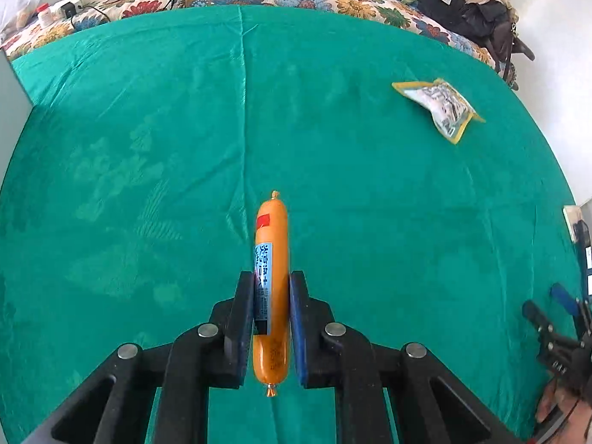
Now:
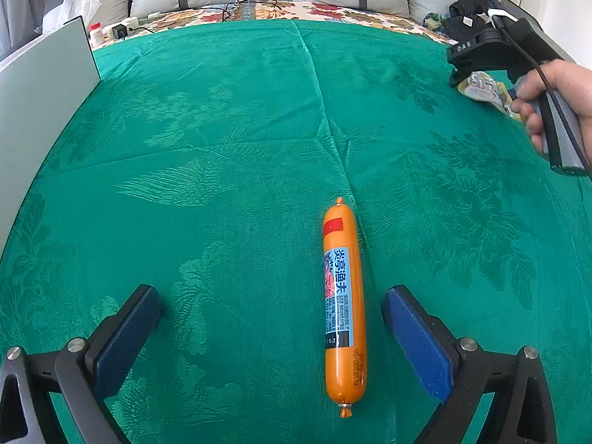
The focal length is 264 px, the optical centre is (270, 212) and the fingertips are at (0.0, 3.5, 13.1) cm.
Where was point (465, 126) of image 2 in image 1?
[408, 169]
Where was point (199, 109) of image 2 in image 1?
[119, 167]
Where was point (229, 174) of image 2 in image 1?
[146, 263]
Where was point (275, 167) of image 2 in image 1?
[187, 255]
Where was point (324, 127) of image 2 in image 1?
[239, 194]
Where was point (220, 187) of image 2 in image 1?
[138, 279]
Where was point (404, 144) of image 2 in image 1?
[326, 211]
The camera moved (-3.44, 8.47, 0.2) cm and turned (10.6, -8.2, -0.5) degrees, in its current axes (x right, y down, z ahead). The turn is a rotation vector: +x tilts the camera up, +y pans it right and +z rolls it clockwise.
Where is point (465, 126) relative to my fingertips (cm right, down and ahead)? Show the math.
In image 1: (408, 169)
Lens distortion: too large to triangulate
Depth ~ 20.0 cm
Right of the camera ~ 19.4 cm
Down from the camera ~ -8.5 cm
From the fingertips = (right, down, depth) - fingertips = (19.4, -8.5, 20.0) - (0.0, 3.5, 13.1) = (19.4, -12.0, 6.9) cm
Between the fingers? no
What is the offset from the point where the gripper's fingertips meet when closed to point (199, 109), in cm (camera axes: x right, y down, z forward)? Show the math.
In image 1: (119, 167)
Lens distortion: noticeable, but triangulation still works here
Corrected for the turn = (119, 167) rotated by (-10.6, 8.2, 0.5) degrees = (168, 217)
Shift in y = 217 - 109 = 108 px
Pixels from centre = 217 - 212 = 5 px
Depth = (focal length * move down - pixels from centre * move ahead) / shift = (264 * 8.47 - 5 * 0.2) / 108 = (2236.08 - 1) / 108 = 2235.08 / 108 = 20.7 cm
Right of the camera ~ -6.1 cm
Down from the camera ~ -8.7 cm
From the fingertips = (right, down, depth) - fingertips = (-6.1, -8.7, 20.7) - (0.0, 3.5, 13.1) = (-6.1, -12.2, 7.6) cm
Between the fingers? no
